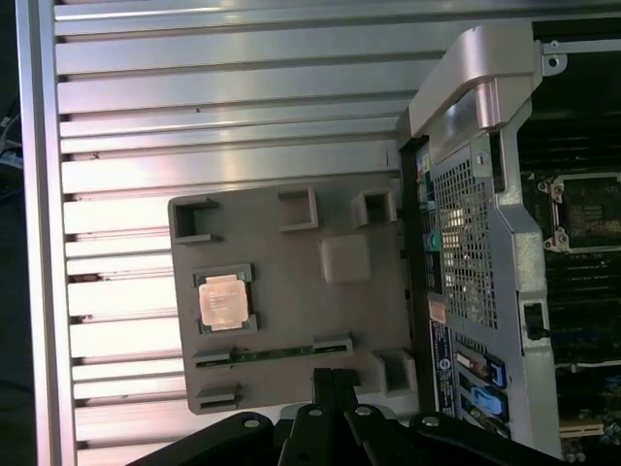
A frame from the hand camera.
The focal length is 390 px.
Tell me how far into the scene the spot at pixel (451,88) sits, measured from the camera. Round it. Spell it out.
nine inches
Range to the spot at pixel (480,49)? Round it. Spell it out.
eight inches
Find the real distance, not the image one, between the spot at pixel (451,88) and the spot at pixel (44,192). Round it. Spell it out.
fifteen inches
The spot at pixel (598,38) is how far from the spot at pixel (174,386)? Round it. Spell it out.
sixteen inches
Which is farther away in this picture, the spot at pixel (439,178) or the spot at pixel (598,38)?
the spot at pixel (439,178)
